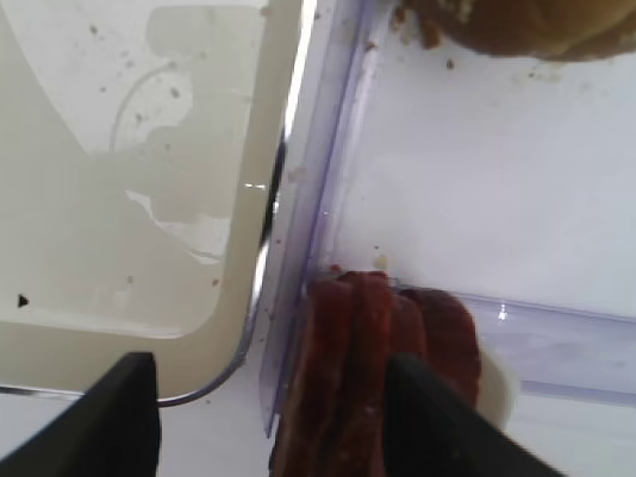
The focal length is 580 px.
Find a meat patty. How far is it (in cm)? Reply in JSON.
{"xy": [310, 405], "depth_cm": 13.7}
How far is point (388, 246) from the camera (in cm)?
19.7
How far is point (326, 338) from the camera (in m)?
0.139
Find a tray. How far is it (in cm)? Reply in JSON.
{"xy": [85, 129], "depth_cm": 17.7}
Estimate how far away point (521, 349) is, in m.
0.212
